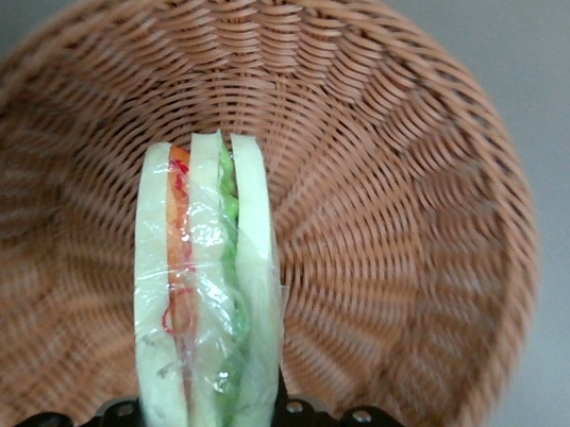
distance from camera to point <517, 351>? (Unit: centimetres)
Looks like 20.1 cm.

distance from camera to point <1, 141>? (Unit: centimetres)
Looks like 19.2 cm.

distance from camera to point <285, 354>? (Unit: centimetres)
Looks like 25.2 cm.

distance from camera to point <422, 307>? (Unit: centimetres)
Looks like 23.9 cm.

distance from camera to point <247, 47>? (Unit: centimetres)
Looks like 20.3 cm.

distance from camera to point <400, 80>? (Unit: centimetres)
Looks like 19.1 cm.

